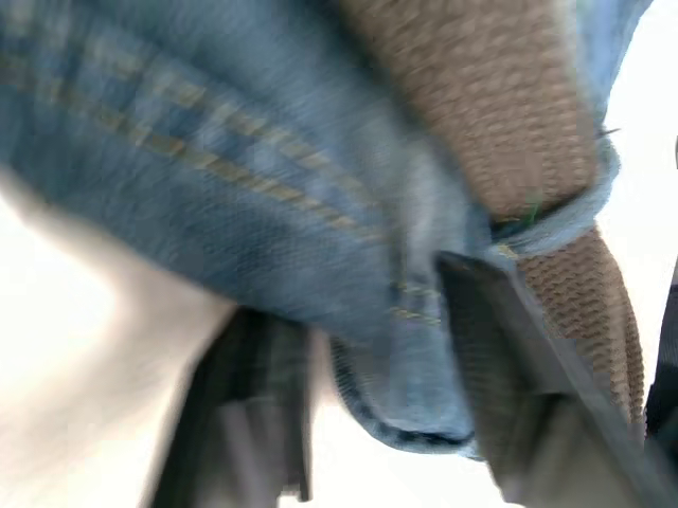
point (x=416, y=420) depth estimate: 10.4 cm
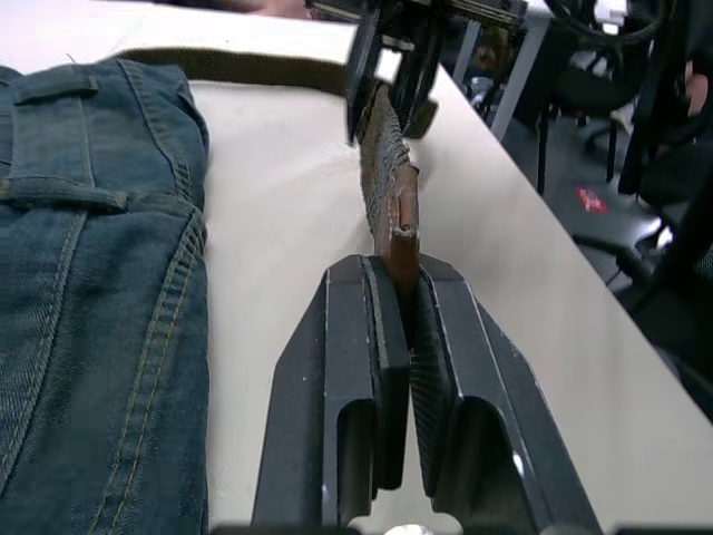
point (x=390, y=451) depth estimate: 6.6 cm
